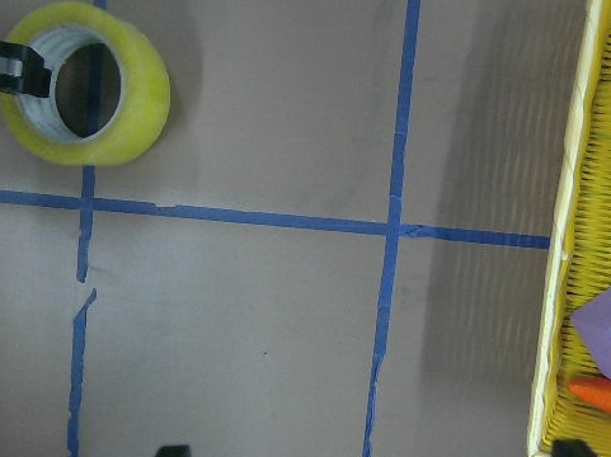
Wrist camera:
What's the horizontal offset of the tape @ x=62, y=27 from the tool tip in this view? (in centimetres) A rough figure will do. Count left as positive.

20

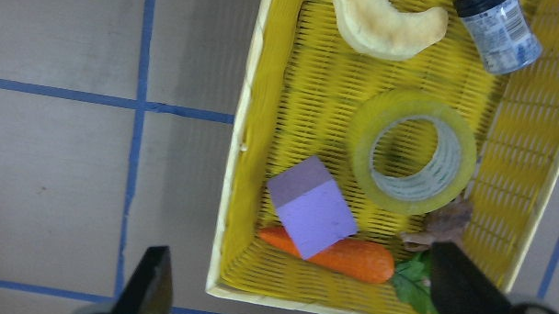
What's the horizontal offset of the tape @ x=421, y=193 from the tool tip in this view? (in centimetres) A rough figure will do. Positive means left.

-13

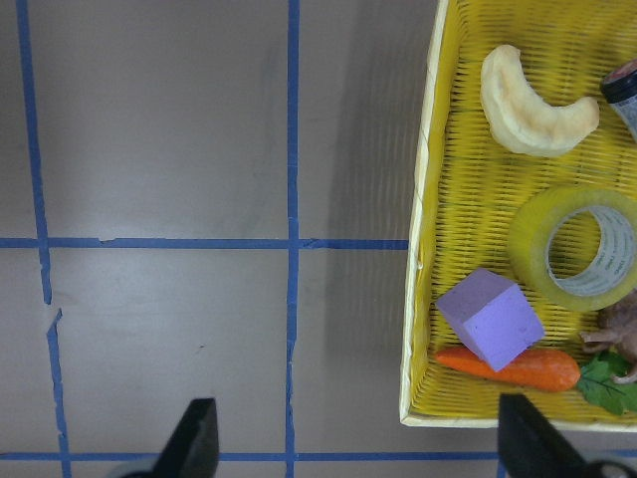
What's the horizontal offset of the tape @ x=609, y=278 from the tool tip in this view? (in centimetres) A rough figure will do. Use signs: + is left.

-25

